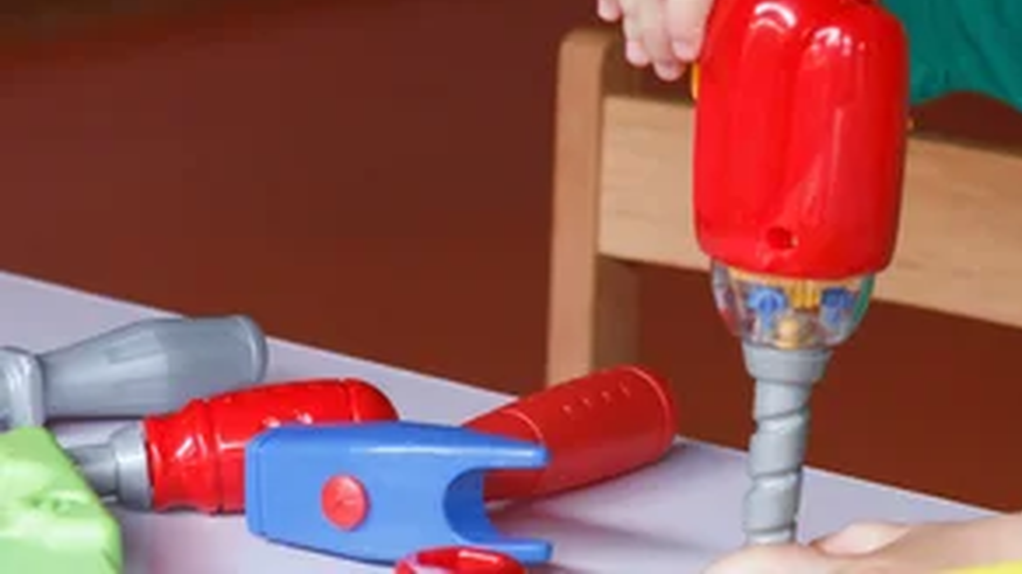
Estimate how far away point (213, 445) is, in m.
1.26
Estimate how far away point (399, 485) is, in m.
1.24
